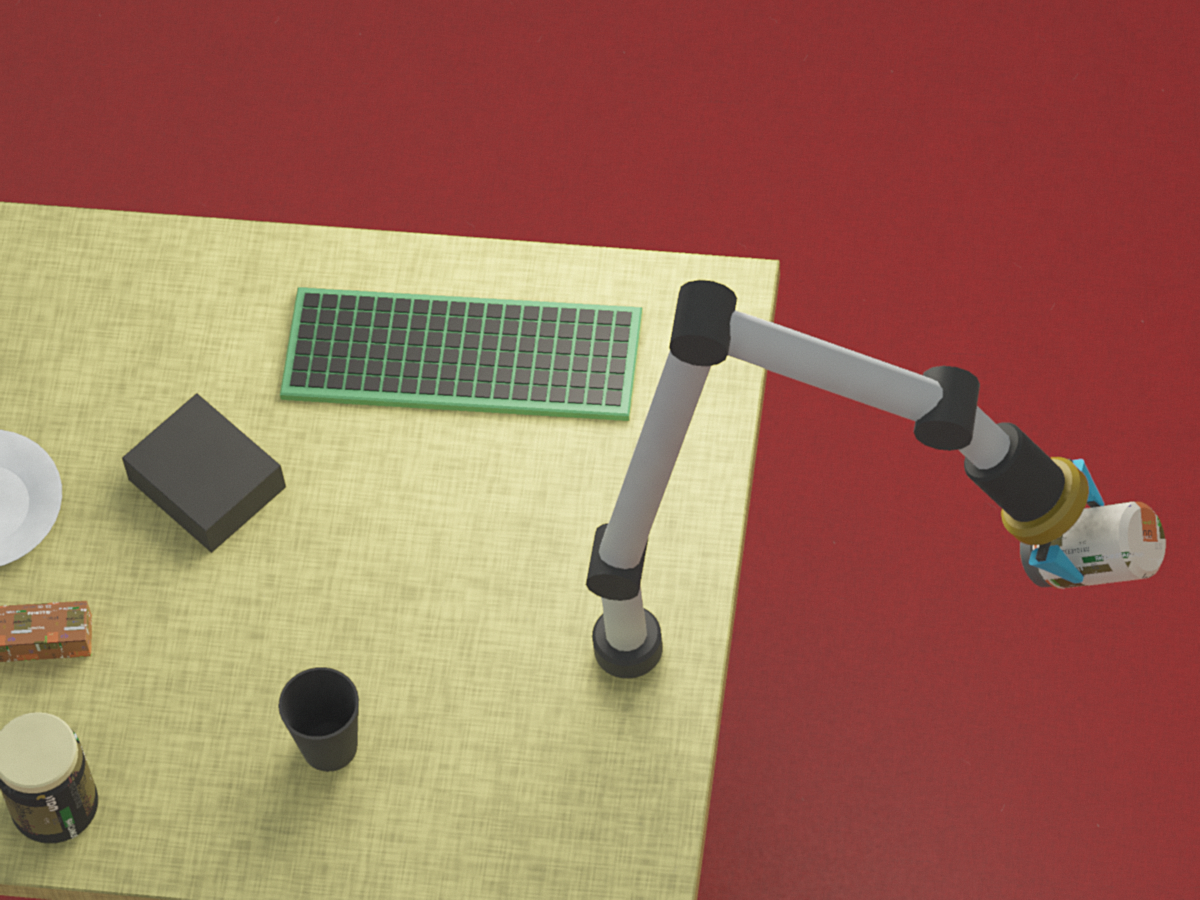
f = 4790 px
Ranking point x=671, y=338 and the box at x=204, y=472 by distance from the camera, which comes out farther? box at x=204, y=472
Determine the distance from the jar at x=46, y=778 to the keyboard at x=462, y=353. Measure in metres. 0.65
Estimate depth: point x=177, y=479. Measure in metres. 4.79
